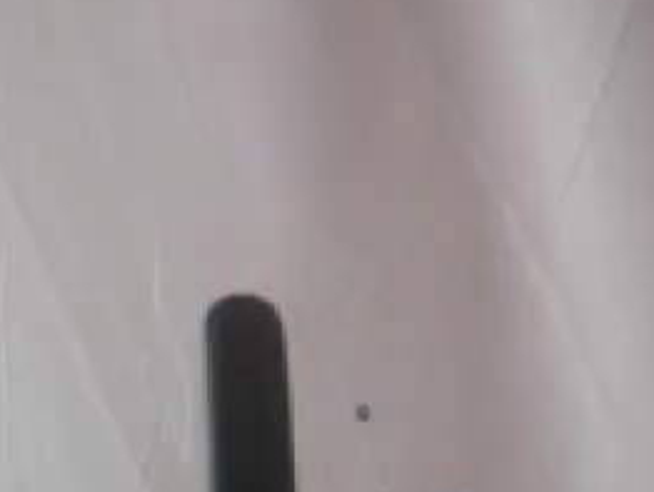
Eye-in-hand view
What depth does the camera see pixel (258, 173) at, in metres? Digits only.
0.588

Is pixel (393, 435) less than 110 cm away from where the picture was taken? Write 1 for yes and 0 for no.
1

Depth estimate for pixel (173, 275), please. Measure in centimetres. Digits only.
62.9

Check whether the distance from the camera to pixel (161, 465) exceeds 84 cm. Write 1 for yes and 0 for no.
0

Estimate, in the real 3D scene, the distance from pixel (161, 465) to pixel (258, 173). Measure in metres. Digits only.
0.173

